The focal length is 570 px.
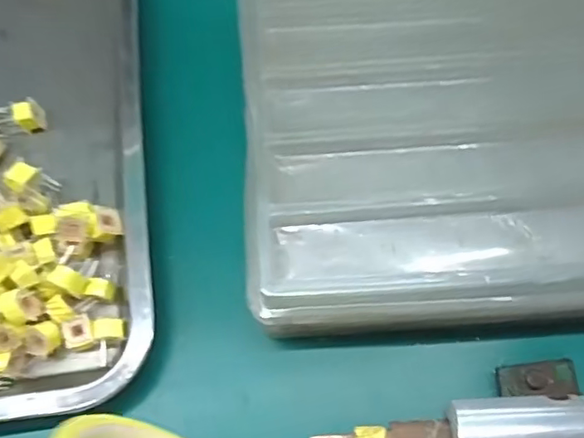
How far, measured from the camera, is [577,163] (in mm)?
283

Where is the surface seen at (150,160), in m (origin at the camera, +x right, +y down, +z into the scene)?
(-0.078, -0.030, 0.342)

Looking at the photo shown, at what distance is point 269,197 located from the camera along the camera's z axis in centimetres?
28.0

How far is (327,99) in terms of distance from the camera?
312 mm

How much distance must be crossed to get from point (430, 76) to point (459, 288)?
0.124 m

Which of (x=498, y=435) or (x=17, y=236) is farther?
(x=17, y=236)

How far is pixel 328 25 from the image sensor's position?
13.29 inches

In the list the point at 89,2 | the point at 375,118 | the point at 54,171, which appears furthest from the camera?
the point at 89,2

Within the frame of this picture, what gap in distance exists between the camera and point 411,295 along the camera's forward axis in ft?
0.847

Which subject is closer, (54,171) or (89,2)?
(54,171)

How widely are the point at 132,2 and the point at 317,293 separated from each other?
22.5 centimetres

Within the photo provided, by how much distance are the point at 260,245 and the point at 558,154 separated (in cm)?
15.9

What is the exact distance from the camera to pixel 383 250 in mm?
274

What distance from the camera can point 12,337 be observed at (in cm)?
29.4

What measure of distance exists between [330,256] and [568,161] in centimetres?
13.2

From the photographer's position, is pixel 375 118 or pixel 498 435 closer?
pixel 498 435

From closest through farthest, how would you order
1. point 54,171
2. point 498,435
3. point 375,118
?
point 498,435, point 375,118, point 54,171

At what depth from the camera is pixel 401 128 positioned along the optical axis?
303 millimetres

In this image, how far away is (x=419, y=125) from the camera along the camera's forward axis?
30.2 centimetres

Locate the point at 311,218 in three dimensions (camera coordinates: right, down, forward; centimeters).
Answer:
(1.1, 0.2, 27.5)

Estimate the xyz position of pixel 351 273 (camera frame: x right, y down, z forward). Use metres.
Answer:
(0.029, 0.027, 0.264)

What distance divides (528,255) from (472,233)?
0.095 ft
